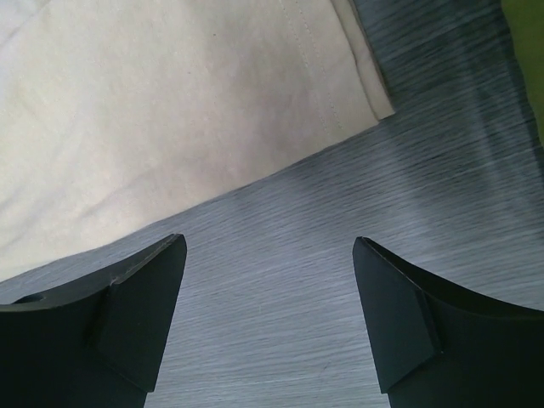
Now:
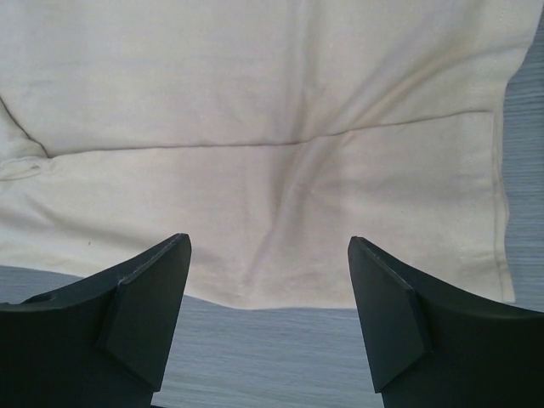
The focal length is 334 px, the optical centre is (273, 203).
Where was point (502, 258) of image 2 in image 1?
hidden
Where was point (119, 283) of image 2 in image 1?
on the gripper
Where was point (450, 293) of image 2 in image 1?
on the gripper
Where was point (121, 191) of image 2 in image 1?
hidden
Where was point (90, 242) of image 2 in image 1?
hidden
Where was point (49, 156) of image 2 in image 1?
out of view
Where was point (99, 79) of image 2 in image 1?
out of view
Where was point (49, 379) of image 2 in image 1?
on the gripper
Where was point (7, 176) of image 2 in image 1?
out of view
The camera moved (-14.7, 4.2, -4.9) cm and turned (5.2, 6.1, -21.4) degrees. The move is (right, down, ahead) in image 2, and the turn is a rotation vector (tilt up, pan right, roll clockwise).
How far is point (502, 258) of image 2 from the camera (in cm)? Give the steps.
Same point in image 1: hidden, so can't triangulate
Estimated depth ≈ 24.1 cm
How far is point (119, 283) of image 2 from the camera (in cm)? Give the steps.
Same point in image 1: it moves with the camera, so can't triangulate
Estimated depth ≈ 8.7 cm
